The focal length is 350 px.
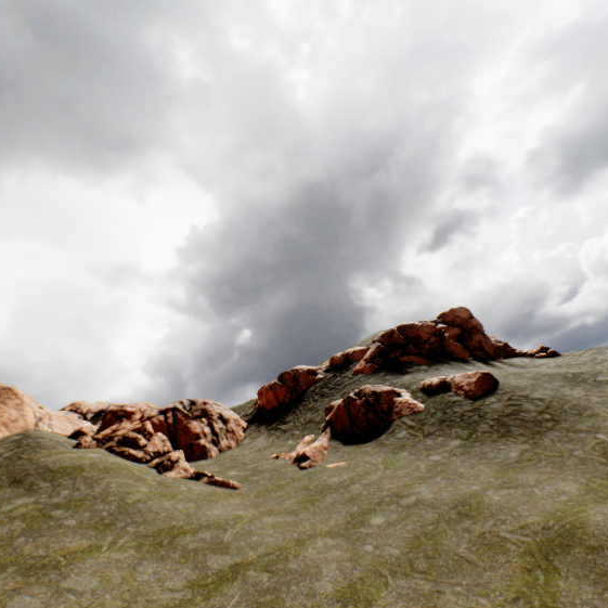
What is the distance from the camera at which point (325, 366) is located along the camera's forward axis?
3951cm

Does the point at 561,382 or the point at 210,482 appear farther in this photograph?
the point at 561,382

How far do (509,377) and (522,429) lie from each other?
280 inches

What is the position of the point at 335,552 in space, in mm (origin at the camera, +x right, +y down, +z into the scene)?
(1032, 8215, 11609)

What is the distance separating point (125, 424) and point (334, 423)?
600 inches

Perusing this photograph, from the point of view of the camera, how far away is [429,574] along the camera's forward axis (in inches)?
390

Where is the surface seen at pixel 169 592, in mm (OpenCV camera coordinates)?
(-3825, 8242, 10024)

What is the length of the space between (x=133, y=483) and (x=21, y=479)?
16.7 feet

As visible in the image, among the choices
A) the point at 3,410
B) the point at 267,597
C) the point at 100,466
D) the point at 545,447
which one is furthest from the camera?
the point at 3,410

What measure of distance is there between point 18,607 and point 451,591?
11167 millimetres

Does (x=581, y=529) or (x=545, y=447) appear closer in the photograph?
(x=581, y=529)

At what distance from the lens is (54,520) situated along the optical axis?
13.2 m

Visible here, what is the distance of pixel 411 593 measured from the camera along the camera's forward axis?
9.31m

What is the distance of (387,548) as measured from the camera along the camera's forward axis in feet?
37.4

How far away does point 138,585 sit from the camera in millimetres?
10210

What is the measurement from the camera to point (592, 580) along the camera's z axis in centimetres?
855

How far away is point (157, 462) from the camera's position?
2117 cm

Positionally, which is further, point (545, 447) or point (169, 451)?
point (169, 451)

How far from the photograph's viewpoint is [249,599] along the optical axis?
31.8 ft

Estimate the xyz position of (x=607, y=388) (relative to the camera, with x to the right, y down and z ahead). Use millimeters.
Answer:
(18207, 5159, 21078)

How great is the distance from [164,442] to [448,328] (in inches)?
1328

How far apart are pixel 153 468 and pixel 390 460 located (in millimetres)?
13830

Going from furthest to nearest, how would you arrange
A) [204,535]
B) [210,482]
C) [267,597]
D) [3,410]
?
[3,410], [210,482], [204,535], [267,597]
